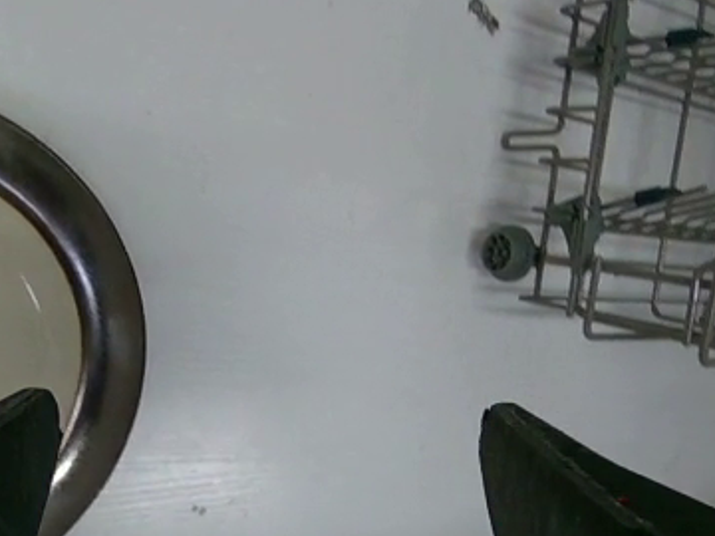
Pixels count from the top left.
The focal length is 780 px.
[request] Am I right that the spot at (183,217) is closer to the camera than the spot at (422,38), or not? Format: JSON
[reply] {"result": true}
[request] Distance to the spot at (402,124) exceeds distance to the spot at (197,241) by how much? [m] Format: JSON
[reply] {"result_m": 0.070}
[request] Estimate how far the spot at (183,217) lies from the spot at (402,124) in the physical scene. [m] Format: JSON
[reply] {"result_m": 0.148}
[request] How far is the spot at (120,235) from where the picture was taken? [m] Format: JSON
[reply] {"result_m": 0.369}
